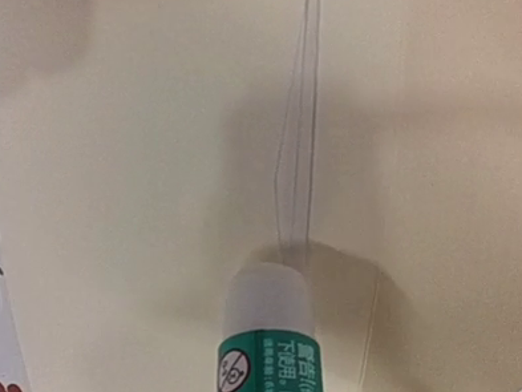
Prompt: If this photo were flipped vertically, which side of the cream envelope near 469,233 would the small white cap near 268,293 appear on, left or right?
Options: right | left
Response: left

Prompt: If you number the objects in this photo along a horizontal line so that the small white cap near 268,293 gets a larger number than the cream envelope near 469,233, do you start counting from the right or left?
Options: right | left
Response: right

